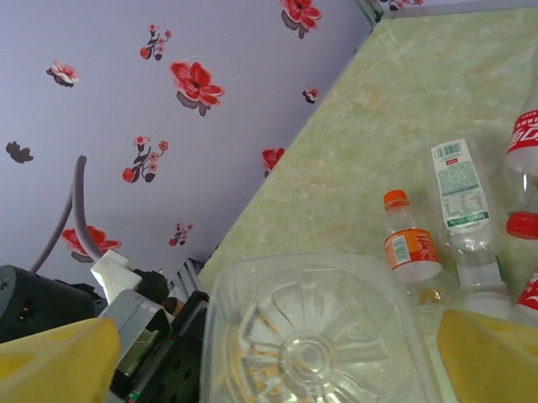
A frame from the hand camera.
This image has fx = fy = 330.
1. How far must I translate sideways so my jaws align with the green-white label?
right by 20.3 cm
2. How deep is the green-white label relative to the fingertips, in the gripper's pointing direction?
24.3 cm
